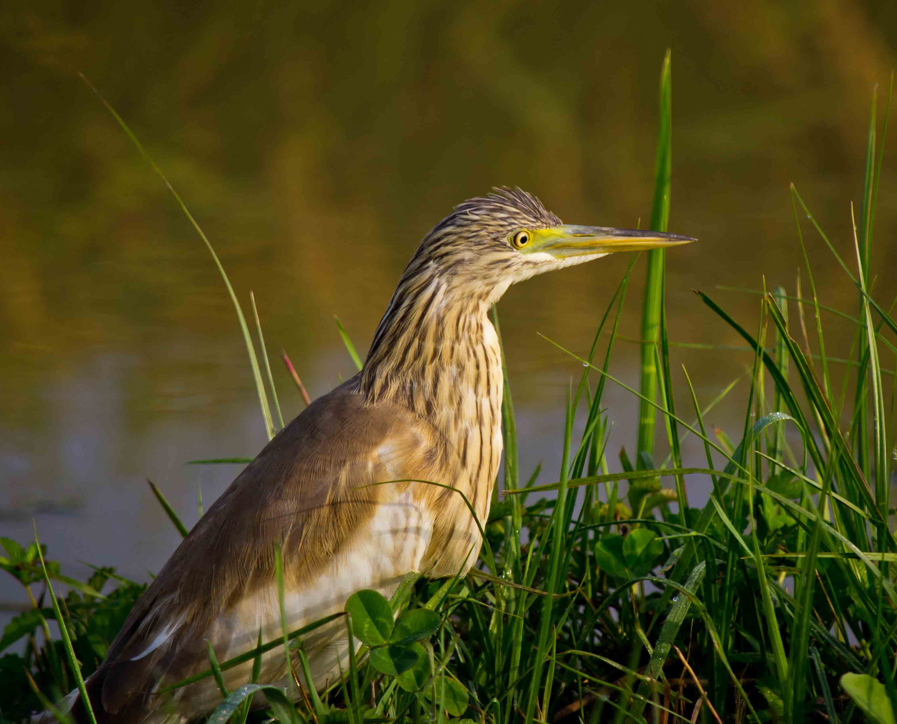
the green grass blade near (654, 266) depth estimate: 64 cm
